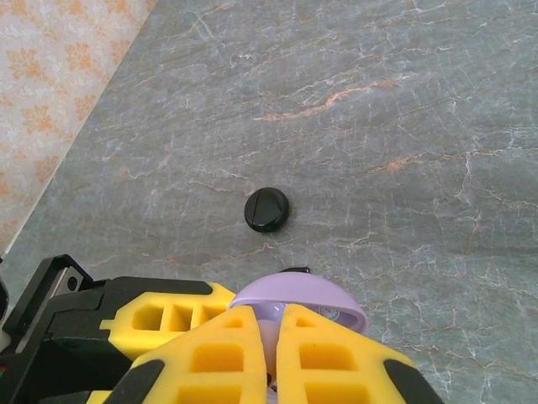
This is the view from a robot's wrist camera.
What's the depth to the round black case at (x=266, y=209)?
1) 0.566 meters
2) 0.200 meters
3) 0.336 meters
3)

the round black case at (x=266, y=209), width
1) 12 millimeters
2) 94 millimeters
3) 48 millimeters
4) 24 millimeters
3)

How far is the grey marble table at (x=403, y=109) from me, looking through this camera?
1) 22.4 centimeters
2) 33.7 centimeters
2)

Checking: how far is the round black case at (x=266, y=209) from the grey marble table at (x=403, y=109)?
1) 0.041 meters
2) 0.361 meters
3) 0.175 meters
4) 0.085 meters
3)

